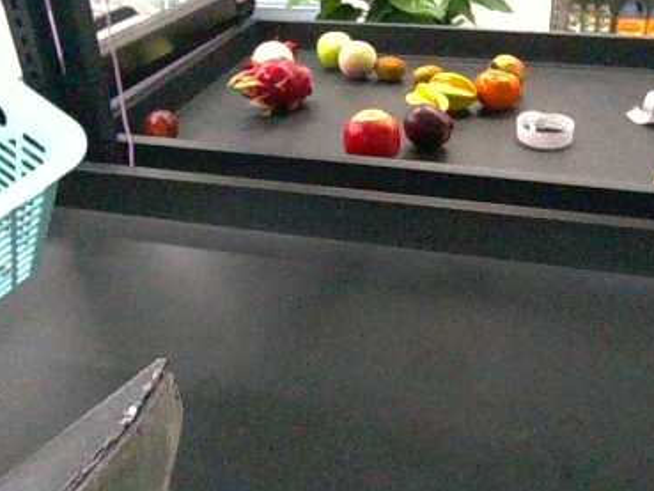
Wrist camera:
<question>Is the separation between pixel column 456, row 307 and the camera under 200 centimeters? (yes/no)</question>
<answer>Yes.</answer>
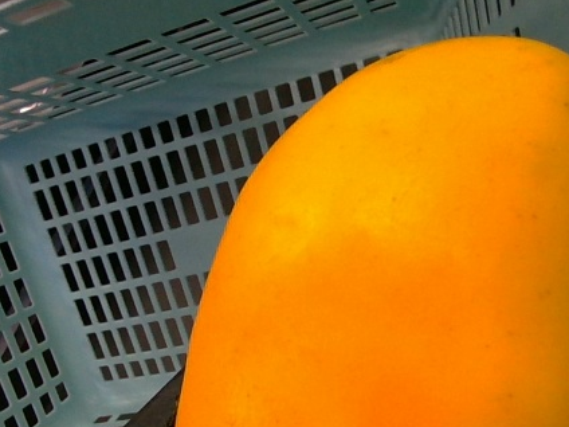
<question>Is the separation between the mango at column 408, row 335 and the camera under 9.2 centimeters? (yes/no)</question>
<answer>Yes.</answer>
